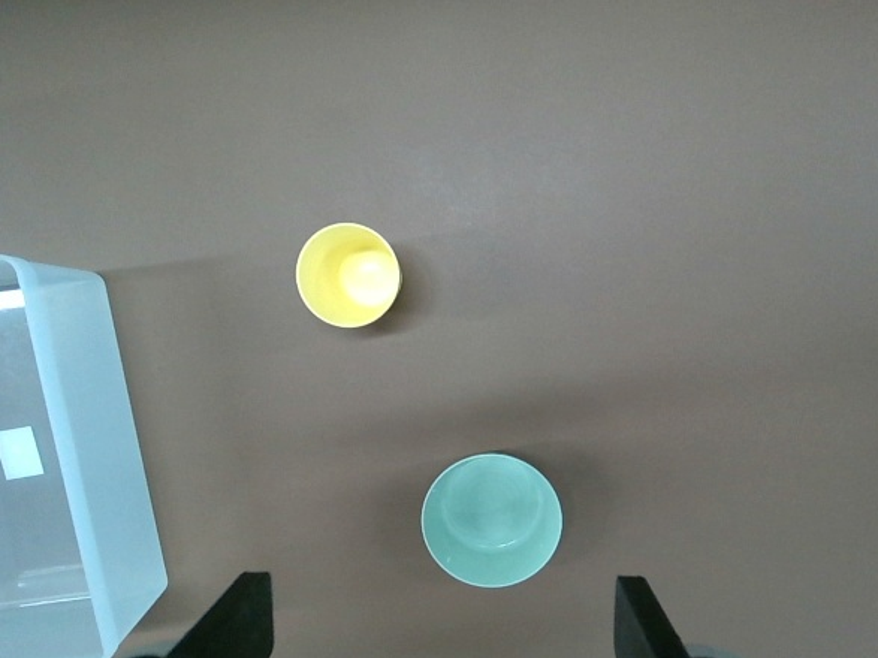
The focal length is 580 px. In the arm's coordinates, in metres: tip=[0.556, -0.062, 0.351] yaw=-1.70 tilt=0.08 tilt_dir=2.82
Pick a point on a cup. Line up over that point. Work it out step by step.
Cup: at (489, 507)
Spot straight below the gripper: (477, 370)
Gap right in the picture ≈ 0.008 m
Gap up in the picture ≈ -0.129 m
Picture right, in the arm's axes = (cos(yaw), sin(yaw)) = (cos(-1.70), sin(-1.70)) = (-0.129, -0.992)
Picture up, in the arm's axes = (-sin(yaw), cos(yaw)) = (0.992, -0.129)
Move = gap right × picture right + gap up × picture up = 0.008 × (-0.129, -0.992) + (-0.129) × (0.992, -0.129) = (-0.129, 0.009) m
New position = tip + move = (0.556, -0.062) + (-0.129, 0.009) = (0.427, -0.053) m
Distance to move = √((-0.129)² + 0.009²) = 0.129 m
Lined up already (within 0.02 m)? 0.129 ≥ 0.02, so no
